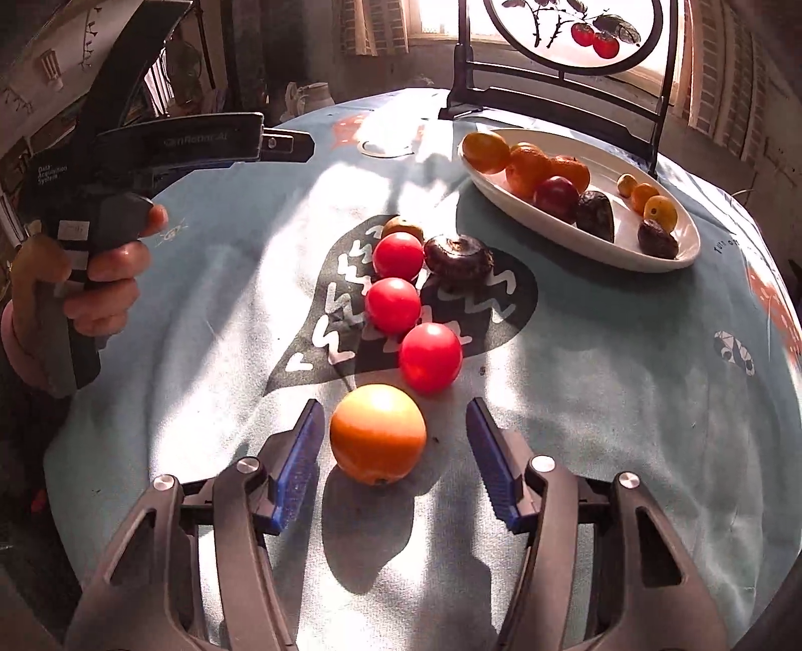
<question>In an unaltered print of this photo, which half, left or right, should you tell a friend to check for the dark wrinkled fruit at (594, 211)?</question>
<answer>right</answer>
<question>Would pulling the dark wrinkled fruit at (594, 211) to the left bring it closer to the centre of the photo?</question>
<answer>yes</answer>
